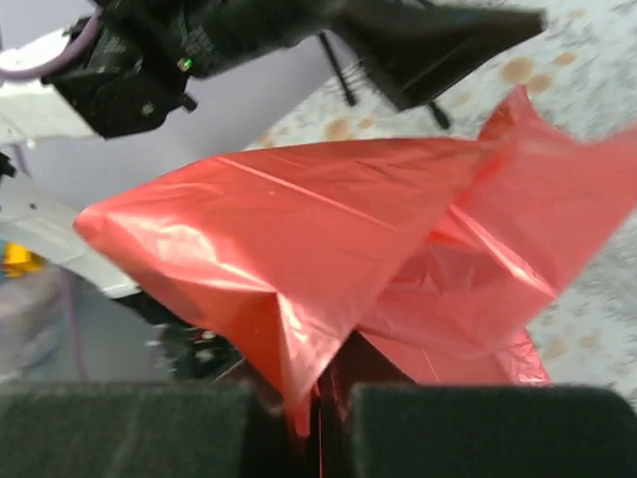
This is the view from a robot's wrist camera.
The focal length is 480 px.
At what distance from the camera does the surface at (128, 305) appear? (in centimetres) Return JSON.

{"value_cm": 60.4}

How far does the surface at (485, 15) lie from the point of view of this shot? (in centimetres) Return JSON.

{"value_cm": 22.7}

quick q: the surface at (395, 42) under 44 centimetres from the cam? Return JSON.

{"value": true}

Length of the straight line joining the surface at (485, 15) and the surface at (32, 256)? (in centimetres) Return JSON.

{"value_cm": 96.9}

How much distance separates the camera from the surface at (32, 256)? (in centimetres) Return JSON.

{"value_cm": 93.9}

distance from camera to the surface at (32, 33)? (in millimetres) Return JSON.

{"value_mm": 642}

